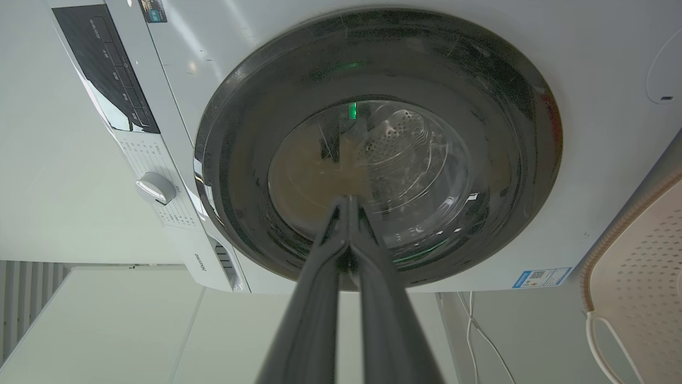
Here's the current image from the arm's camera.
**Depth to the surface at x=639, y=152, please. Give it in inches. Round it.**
16 in

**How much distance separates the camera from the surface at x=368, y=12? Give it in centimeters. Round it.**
26 cm

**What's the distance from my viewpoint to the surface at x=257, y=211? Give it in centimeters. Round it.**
43 cm

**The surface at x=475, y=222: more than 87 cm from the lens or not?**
Nope

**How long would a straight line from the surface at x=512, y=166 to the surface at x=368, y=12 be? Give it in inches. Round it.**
10 in

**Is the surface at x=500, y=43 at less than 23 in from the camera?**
Yep

